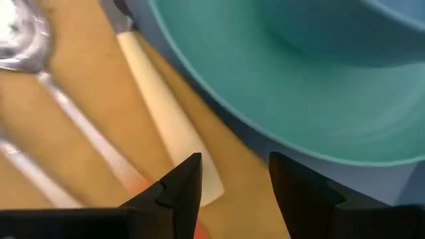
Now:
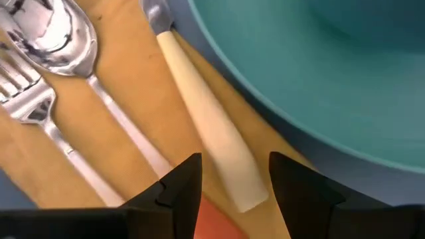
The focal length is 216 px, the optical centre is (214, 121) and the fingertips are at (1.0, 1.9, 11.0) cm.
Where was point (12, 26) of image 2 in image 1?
out of view
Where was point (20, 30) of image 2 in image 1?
out of view
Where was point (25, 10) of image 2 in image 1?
out of view
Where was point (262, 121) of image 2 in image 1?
[218, 120]
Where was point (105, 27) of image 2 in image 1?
[59, 20]
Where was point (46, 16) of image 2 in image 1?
out of view
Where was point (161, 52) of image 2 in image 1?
[121, 51]
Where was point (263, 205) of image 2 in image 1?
[219, 200]
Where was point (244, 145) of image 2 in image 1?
[201, 144]
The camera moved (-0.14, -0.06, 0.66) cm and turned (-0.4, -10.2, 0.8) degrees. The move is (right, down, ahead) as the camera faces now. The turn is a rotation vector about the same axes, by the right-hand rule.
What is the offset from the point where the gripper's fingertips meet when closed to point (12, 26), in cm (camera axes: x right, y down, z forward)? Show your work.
Match in image 1: out of view, so can't triangulate
Depth by eye ≈ 11.5 cm
Right of the camera ≈ -10.9 cm
Down from the camera ≈ -5.1 cm
Offset = (right, down, depth) − fingertips = (-10.9, -5.1, 11.5) − (1.0, 1.9, 11.0) = (-11.9, -7.0, 0.5) cm
Between the fingers? no
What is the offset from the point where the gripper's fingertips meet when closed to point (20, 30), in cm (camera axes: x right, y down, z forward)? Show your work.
Match in image 1: out of view, so can't triangulate
Depth by eye ≈ 11.5 cm
Right of the camera ≈ -10.5 cm
Down from the camera ≈ -5.0 cm
Offset = (right, down, depth) − fingertips = (-10.5, -5.0, 11.5) − (1.0, 1.9, 11.0) = (-11.5, -6.9, 0.5) cm
Between the fingers? no
